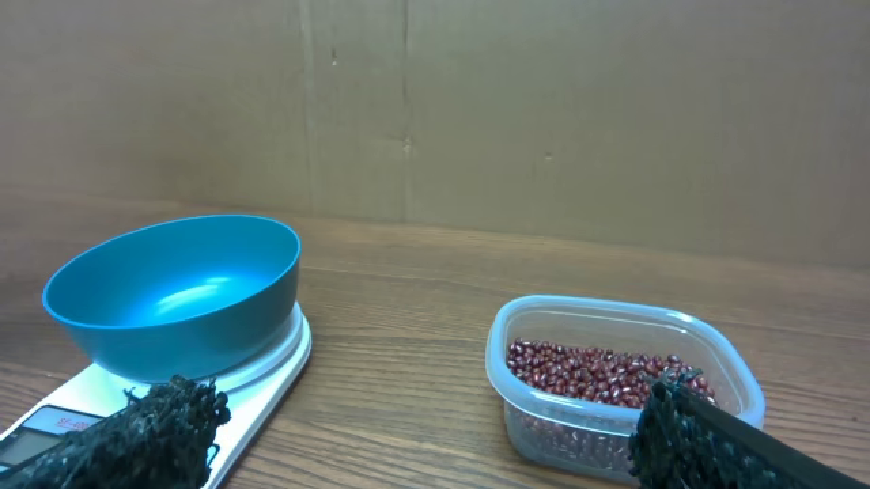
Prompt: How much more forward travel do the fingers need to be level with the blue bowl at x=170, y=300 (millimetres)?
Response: 247 millimetres.

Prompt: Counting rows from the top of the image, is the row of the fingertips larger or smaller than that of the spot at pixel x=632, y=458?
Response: Smaller.

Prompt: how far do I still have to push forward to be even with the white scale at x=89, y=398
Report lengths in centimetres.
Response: 15.9 centimetres.

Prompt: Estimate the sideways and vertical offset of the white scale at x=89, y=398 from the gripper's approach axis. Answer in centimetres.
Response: 24.1 centimetres to the left, 15.6 centimetres down.

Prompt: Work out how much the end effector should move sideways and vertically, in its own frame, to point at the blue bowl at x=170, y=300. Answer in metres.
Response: 0.225 metres to the left, 0.131 metres down.

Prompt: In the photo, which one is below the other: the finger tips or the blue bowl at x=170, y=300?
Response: The finger tips.

